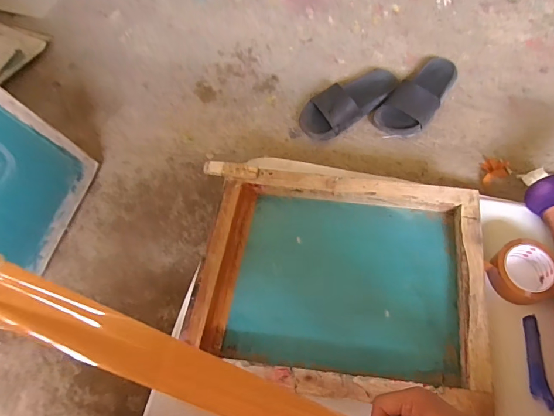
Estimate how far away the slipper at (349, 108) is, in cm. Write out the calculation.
Edges: (302, 131), (390, 72)
True size across the view ~ 25.7 cm
Apparent size = sqrt((390 - 302)**2 + (131 - 72)**2) = 106 px
Focal length ~ 360 px
Distance from the camera = focal length * true size / apparent size = 360 * 25.7 / 106 = 87.3 cm
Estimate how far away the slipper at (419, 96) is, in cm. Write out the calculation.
Edges: (451, 61), (386, 133)
True size across the view ~ 23.5 cm
Apparent size = sqrt((451 - 386)**2 + (133 - 61)**2) = 97 px
Distance from the camera = focal length * true size / apparent size = 360 * 23.5 / 97 = 87.2 cm
